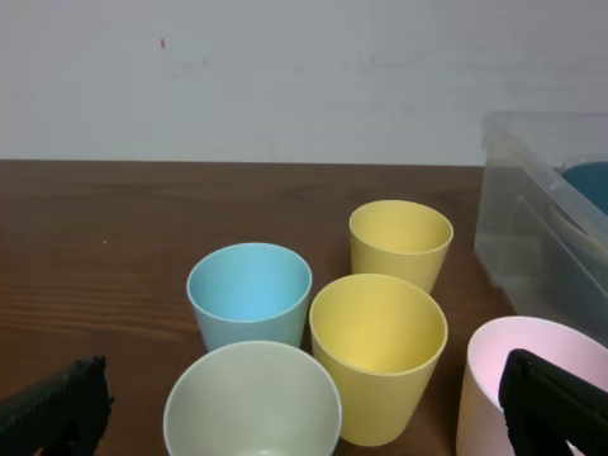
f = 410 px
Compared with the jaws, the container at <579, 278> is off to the right.
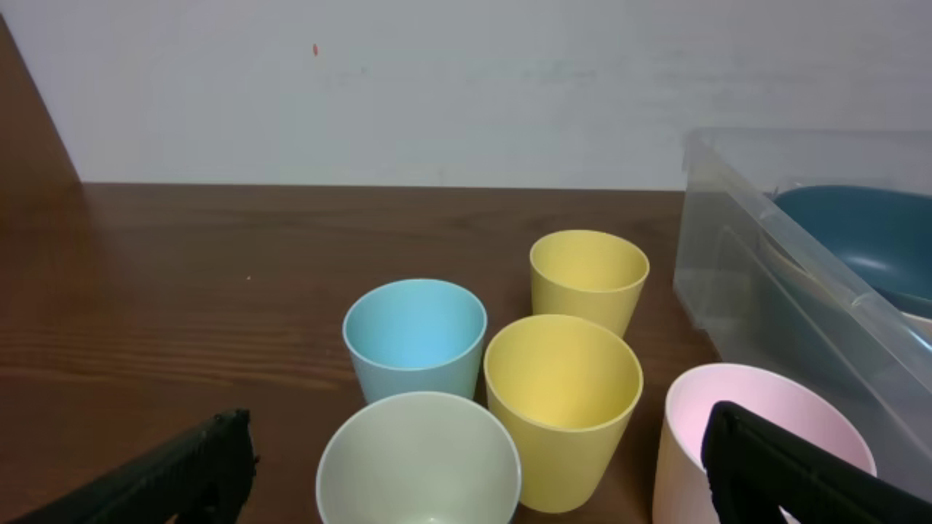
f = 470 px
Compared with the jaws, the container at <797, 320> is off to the right.
